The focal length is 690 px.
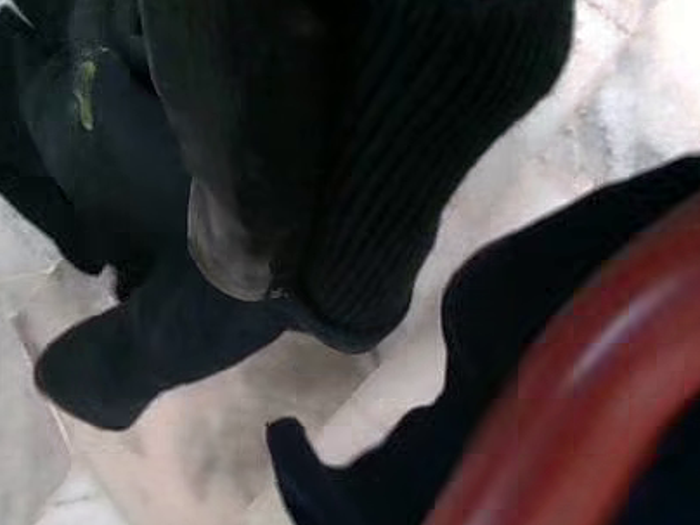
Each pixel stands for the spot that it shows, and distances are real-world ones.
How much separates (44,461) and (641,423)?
61.0 cm

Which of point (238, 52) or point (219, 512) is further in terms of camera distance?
point (219, 512)

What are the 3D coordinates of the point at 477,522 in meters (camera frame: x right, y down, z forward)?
(0.019, 0.039, 0.102)

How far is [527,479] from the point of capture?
10.0cm

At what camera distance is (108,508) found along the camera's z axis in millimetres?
612

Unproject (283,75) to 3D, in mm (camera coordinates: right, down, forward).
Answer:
(-7, -18, 69)

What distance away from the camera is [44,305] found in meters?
0.576

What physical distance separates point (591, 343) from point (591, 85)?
0.629 metres

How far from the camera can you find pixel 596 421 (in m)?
0.098

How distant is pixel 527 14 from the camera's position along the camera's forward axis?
66 mm

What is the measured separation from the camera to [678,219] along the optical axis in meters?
0.101

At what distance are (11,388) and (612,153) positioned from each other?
1.951 feet

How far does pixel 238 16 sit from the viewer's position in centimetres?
6.5

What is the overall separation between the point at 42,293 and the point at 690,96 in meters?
0.630

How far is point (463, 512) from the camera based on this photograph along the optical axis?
0.104 m

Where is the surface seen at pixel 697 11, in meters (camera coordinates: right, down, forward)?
(0.325, -0.235, 0.693)

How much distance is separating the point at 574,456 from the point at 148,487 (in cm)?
59.5

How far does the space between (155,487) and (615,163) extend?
0.534 metres

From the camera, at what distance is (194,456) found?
0.626m
